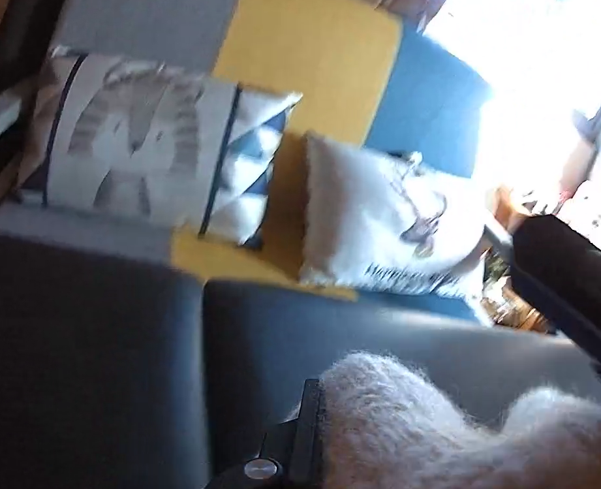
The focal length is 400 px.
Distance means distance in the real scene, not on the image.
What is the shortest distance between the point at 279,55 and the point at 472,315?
0.75 meters

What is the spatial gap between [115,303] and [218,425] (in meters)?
0.14

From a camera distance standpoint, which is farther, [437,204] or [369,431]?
[437,204]

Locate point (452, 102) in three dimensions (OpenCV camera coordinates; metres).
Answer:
(0.376, -0.370, 0.925)

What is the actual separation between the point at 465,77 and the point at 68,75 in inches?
35.85

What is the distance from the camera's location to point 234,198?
0.73 meters

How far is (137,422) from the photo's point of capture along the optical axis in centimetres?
23.9

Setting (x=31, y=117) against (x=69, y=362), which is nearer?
(x=69, y=362)

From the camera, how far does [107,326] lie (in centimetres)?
29.4

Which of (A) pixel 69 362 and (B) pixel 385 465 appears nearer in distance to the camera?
(B) pixel 385 465

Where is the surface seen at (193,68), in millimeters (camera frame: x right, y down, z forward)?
(-217, -351, 728)

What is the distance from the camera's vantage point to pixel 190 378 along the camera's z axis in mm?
286

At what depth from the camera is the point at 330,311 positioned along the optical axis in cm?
41.6

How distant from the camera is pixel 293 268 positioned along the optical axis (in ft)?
2.61

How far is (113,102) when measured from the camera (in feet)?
2.06

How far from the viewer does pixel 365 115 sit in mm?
865

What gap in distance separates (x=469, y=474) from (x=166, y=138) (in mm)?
699

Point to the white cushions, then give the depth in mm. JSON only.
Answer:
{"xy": [380, 218], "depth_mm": 792}
